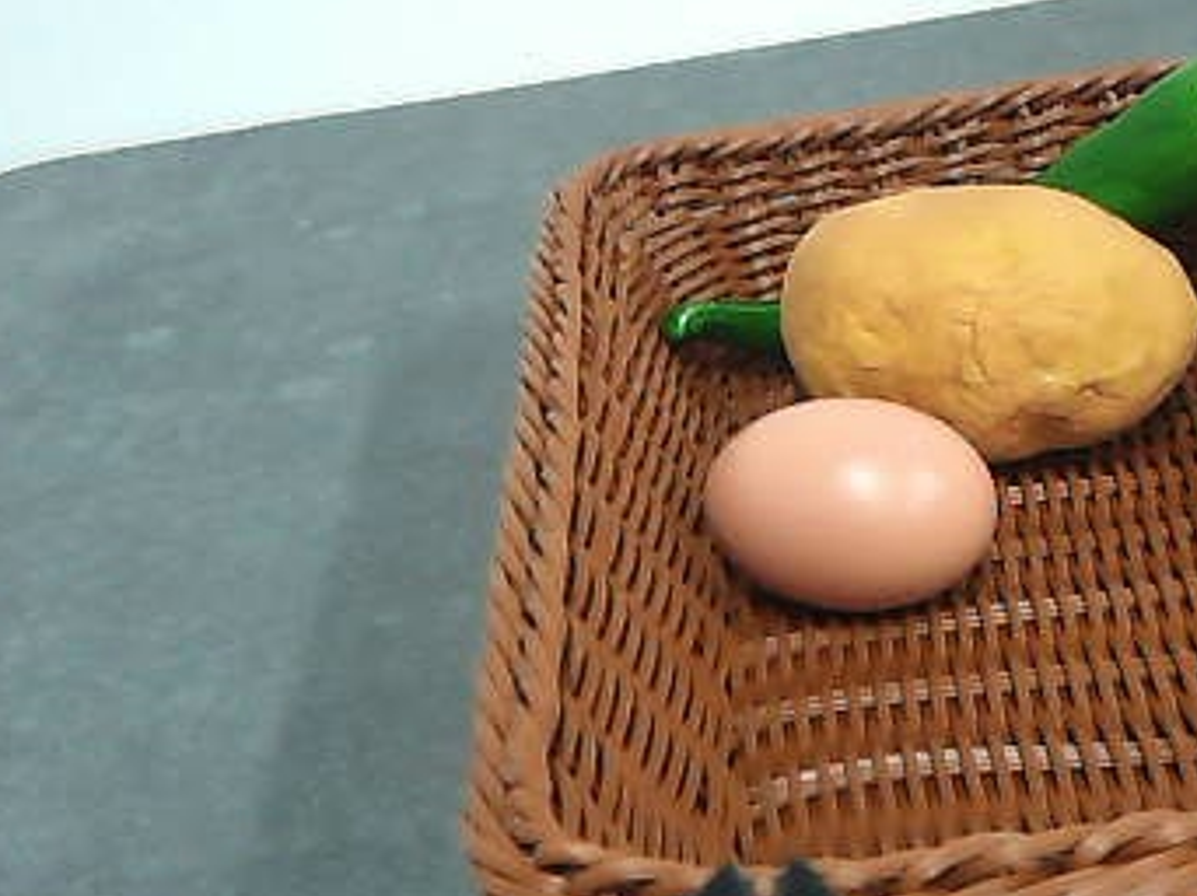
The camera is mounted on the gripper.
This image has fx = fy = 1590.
> I want to know how far the orange-yellow round fruit at column 988, row 316 is from the camera.
1. 13.2 inches
2. 7.7 inches
1
> Can you tell me whether the pinkish egg at column 852, row 498 or the green pepper at column 1177, row 127 is closer to the camera?
1. the green pepper
2. the pinkish egg
2
> Can I get the width of the pinkish egg at column 852, row 498?
1. 1.6 inches
2. 1.2 inches
3. 0.8 inches
4. 2.3 inches
4
> Report the depth value at the wicker basket at column 670, row 740.
1. 23.2 inches
2. 11.0 inches
2
